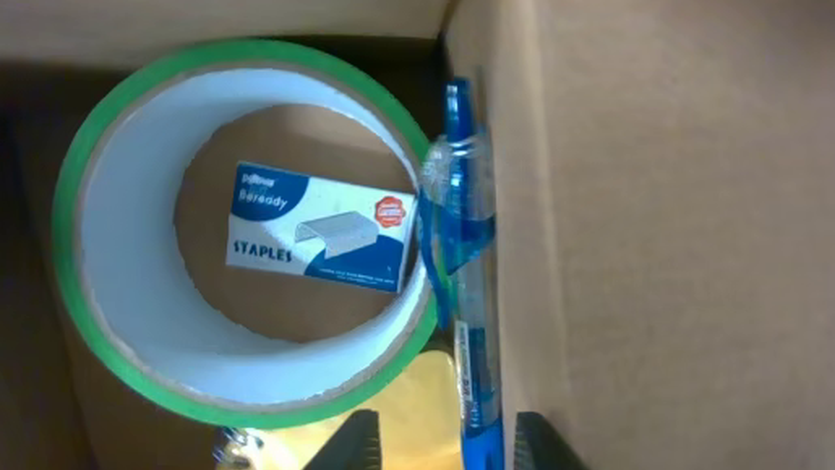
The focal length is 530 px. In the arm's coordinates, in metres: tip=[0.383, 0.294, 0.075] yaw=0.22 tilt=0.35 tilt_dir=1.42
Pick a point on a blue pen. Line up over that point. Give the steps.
Blue pen: pixel (462, 243)
Going straight down, the gripper lands at: (421, 333)
Gap right in the picture ≈ 0.005 m
Gap up in the picture ≈ 0.033 m
Picture right, in the arm's axes = (cos(yaw), sin(yaw)) = (cos(0.22), sin(0.22)) = (0.976, 0.218)
Picture up, in the arm's axes = (-sin(yaw), cos(yaw)) = (-0.218, 0.976)
Move = gap right * picture right + gap up * picture up = 0.005 * (0.976, 0.218) + 0.033 * (-0.218, 0.976) = (-0.002, 0.033) m
Target = tip + move = (0.383, 0.294) + (-0.002, 0.033) = (0.381, 0.327) m
Distance to move = sqrt((-0.002)^2 + 0.033^2) = 0.033 m
Lined up before the move (within 0.02 m)? 0.033 >= 0.02, so no
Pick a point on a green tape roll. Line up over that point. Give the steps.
Green tape roll: pixel (124, 276)
Going straight down, the gripper lands at: (421, 333)
Gap right in the picture ≈ -0.075 m
Gap up in the picture ≈ 0.023 m
Picture right, in the arm's axes = (cos(yaw), sin(yaw)) = (cos(0.22), sin(0.22)) = (0.976, 0.218)
Picture up, in the arm's axes = (-sin(yaw), cos(yaw)) = (-0.218, 0.976)
Move = gap right * picture right + gap up * picture up = -0.075 * (0.976, 0.218) + 0.023 * (-0.218, 0.976) = (-0.078, 0.006) m
Target = tip + move = (0.383, 0.294) + (-0.078, 0.006) = (0.305, 0.300) m
Distance to move = sqrt((-0.078)^2 + 0.006^2) = 0.078 m
Lined up before the move (within 0.02 m)? 0.078 >= 0.02, so no
